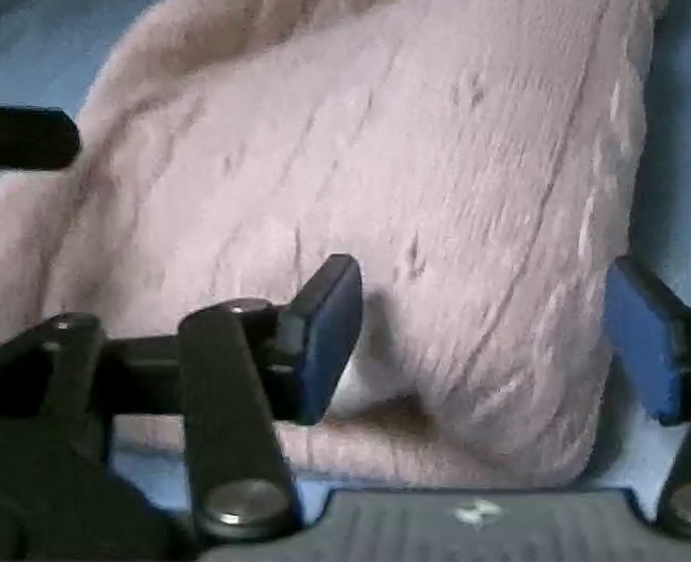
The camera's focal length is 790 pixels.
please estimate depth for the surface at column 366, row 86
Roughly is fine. approx. 20 cm
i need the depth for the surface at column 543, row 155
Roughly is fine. approx. 18 cm
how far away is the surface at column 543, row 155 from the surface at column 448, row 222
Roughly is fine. approx. 3 cm
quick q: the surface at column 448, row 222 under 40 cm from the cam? yes
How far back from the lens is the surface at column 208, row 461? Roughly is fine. approx. 7 cm
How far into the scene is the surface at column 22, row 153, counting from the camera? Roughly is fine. approx. 20 cm
